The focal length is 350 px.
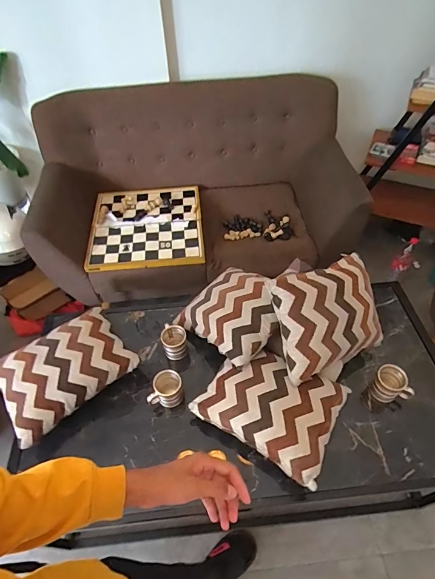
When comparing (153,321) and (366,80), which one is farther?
(366,80)

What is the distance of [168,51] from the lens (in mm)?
1358

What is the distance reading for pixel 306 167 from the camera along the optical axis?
5.344ft

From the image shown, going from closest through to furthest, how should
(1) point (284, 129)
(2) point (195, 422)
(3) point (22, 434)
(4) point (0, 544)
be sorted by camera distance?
(4) point (0, 544) < (3) point (22, 434) < (2) point (195, 422) < (1) point (284, 129)

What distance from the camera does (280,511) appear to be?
121.5 centimetres

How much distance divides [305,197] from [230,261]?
492 millimetres

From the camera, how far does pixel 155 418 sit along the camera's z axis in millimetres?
988

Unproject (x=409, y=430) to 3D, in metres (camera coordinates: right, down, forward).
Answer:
(0.511, 0.376, 0.932)

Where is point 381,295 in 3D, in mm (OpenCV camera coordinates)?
(560, 21, 1193)

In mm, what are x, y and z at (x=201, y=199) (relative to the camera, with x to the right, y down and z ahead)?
(-79, -449, 1717)

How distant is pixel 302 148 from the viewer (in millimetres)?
1599

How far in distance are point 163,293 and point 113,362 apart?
61.8cm

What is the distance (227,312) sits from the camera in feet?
3.25

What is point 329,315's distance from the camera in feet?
2.88

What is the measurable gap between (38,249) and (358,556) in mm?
1592

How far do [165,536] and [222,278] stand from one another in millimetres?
900

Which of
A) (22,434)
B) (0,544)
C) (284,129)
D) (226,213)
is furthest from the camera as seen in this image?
(226,213)

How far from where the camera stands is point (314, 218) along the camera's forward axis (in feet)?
5.17

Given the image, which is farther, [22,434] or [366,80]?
[366,80]

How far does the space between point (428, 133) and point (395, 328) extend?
103.3cm

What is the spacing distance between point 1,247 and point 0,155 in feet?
1.56

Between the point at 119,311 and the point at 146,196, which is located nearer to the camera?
the point at 119,311

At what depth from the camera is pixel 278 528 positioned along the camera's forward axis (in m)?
1.21
